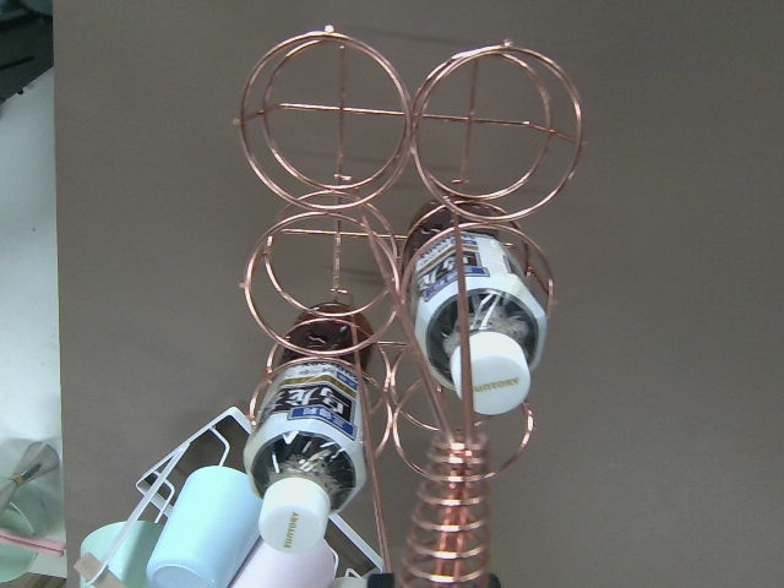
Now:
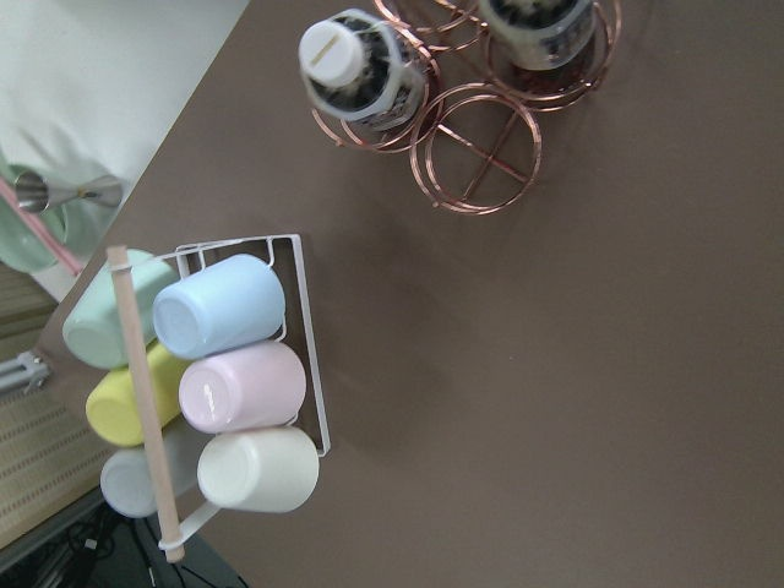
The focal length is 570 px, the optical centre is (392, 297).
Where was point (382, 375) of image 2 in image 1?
hidden
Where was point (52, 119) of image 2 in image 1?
out of view
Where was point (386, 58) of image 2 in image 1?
moved
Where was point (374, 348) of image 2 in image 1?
hidden
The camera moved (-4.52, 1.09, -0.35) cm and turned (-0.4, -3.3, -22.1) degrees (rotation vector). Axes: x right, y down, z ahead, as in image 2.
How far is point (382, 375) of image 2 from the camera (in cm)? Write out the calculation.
Same point in image 1: hidden, so can't triangulate
Estimated depth ≈ 54.0 cm
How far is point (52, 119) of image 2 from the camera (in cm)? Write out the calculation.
Same point in image 1: out of view, so can't triangulate
Estimated depth ≈ 77.3 cm
